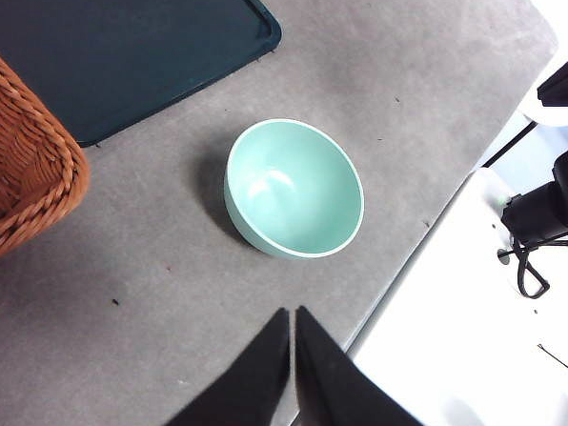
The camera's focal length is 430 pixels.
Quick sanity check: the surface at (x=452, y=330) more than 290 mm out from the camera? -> yes
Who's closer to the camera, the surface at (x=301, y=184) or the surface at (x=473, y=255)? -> the surface at (x=301, y=184)
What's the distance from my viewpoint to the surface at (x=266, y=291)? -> 357 mm
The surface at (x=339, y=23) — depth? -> 534 mm
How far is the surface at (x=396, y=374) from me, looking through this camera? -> 379 mm
